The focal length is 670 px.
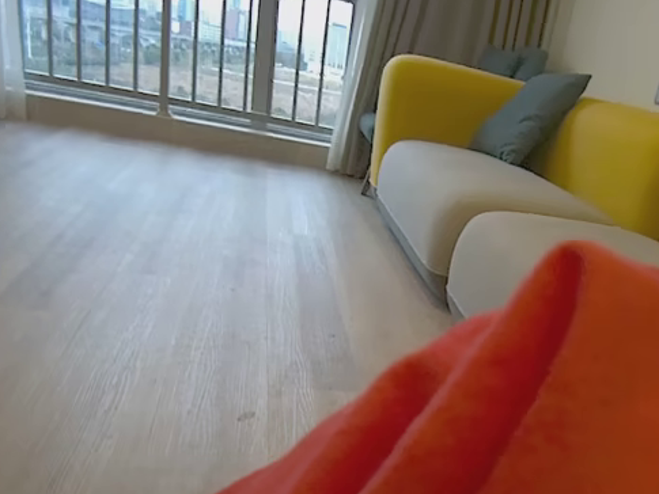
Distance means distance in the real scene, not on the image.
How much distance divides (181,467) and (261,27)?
10.604 ft

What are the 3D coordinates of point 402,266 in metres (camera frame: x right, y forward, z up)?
(0.246, 2.339, -0.068)

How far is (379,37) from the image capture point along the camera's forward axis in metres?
3.78

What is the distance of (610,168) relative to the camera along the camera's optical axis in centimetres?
211.3

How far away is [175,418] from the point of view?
128.7 cm

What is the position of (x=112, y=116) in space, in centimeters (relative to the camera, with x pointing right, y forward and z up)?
(-101.3, 387.0, 62.0)

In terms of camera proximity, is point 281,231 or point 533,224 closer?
point 533,224

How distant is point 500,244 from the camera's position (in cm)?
149.7

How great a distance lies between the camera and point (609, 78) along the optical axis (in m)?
3.00

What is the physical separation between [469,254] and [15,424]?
0.98 meters

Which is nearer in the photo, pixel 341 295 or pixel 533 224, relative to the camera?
pixel 533 224

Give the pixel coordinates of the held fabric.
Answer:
(549, 459)

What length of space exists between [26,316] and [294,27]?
2.75 metres

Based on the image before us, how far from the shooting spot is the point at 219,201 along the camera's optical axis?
2.85 m

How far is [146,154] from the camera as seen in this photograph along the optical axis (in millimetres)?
3506

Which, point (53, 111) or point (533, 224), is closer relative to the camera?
point (533, 224)

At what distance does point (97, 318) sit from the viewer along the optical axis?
169.0 cm

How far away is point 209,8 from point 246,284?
2397mm
